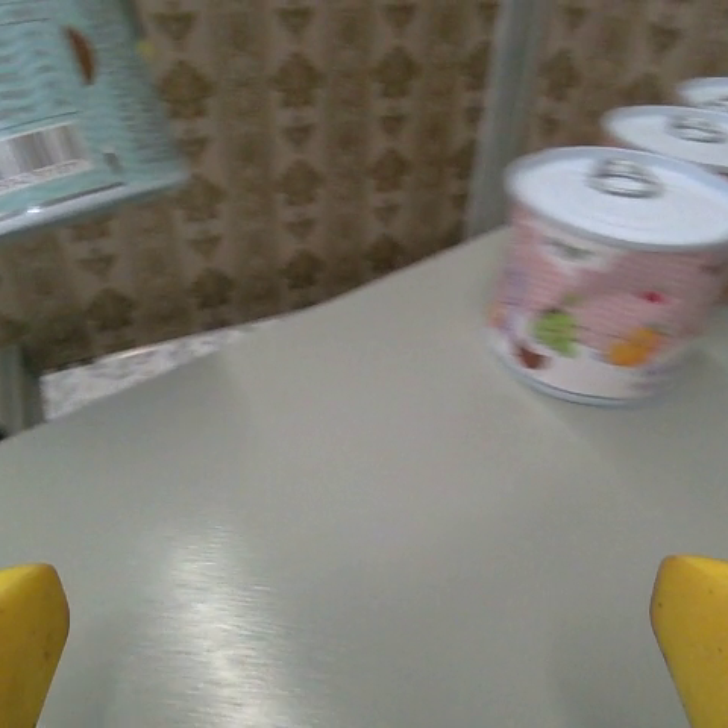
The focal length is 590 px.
What's the grasp width for the pink-labelled can at [627, 235] in inches?
2.5 in
How far away does the pink-labelled can at [627, 235] sit from the point where this was shot in inches?
6.7 in
